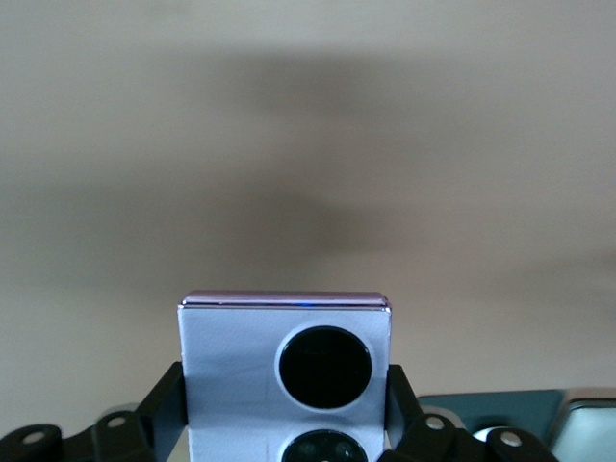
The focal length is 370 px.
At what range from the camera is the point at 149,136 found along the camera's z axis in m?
0.26

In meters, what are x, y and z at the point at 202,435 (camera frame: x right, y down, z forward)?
(-0.040, 0.075, 0.138)

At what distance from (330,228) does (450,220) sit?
9.4cm

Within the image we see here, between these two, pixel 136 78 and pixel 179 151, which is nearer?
pixel 136 78

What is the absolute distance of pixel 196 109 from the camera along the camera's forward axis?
0.25m

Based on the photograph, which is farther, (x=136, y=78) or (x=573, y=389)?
(x=573, y=389)

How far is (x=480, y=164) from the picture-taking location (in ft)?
0.88

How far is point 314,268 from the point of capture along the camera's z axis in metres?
0.31

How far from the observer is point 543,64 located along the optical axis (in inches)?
9.23

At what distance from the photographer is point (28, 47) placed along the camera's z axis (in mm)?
231

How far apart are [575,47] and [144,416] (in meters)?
0.30

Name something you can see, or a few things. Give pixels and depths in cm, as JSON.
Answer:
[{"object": "lilac-white phone", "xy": [284, 385], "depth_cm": 13.0}]

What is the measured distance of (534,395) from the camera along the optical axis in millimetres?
392

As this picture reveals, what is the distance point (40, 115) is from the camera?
0.25m

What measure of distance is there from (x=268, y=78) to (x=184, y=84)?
0.06 m

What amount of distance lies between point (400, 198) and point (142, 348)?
0.28 metres

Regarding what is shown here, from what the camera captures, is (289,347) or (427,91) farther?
(427,91)

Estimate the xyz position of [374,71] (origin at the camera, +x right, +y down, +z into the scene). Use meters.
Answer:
(0.041, -0.105, 0.238)
